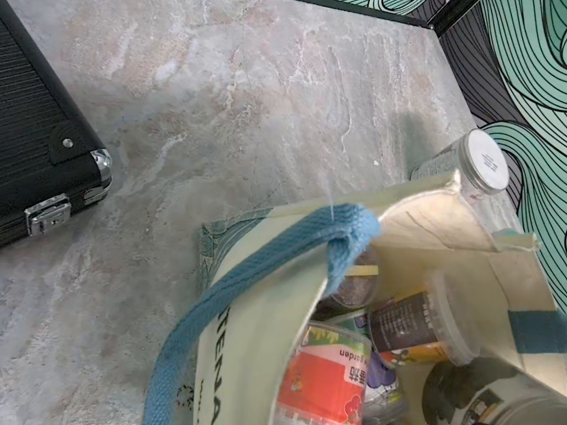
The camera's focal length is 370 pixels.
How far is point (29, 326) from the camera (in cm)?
26.1
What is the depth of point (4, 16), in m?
0.259
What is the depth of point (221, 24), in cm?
45.6
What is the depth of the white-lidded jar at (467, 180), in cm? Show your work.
Physical size ~ 8.1 cm
Edge pixels: (445, 148), (480, 200)
Apparent size = sqrt((480 - 445)**2 + (200 - 148)**2) = 63 px
Distance = focal length * physical size / apparent size = 370 * 8.1 / 63 = 47.6 cm
